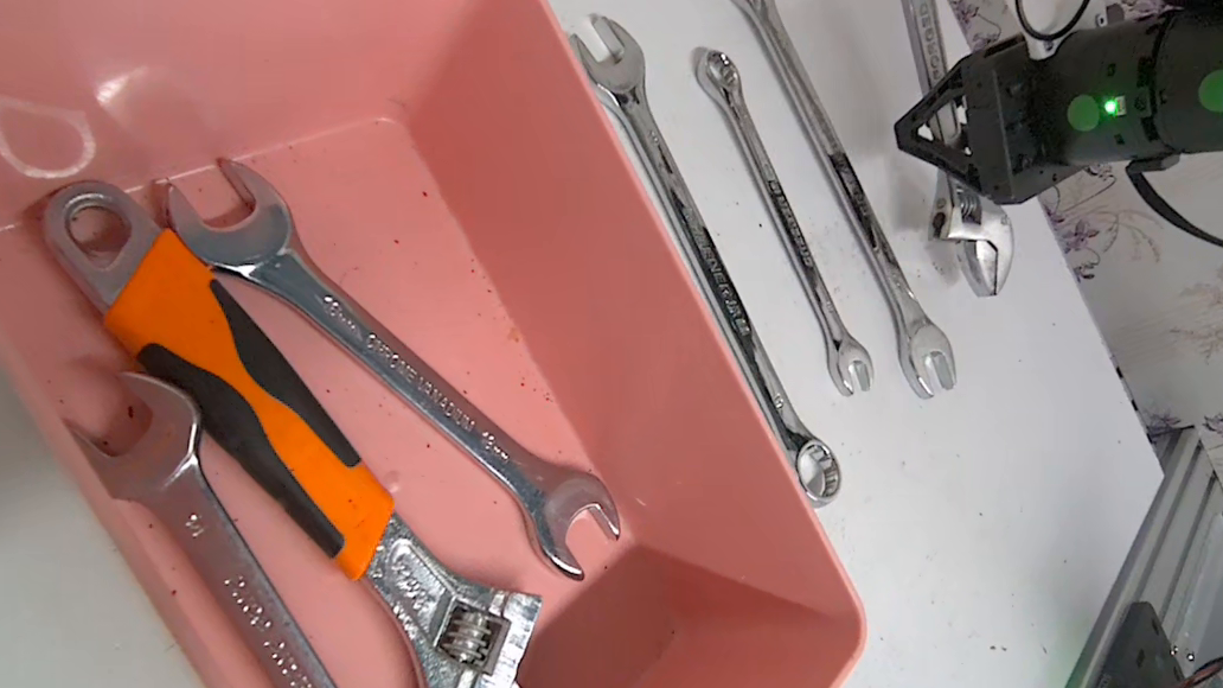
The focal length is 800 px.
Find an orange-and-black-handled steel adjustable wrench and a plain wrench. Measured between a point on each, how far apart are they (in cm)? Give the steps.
Orange-and-black-handled steel adjustable wrench: pixel (159, 297), depth ~ 21.5 cm
Plain wrench: pixel (618, 74), depth ~ 36.0 cm
Offset across the image ~ 15.7 cm
Depth offset = 36.0 - 21.5 = 14.5 cm
Distance = sqrt(offset across the image**2 + depth offset**2) = sqrt(15.7**2 + 14.5**2) = 21.4 cm
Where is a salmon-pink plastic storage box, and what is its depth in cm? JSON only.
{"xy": [372, 64], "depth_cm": 25.0}
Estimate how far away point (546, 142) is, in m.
0.254
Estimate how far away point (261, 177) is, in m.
0.247
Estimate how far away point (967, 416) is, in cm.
47.7
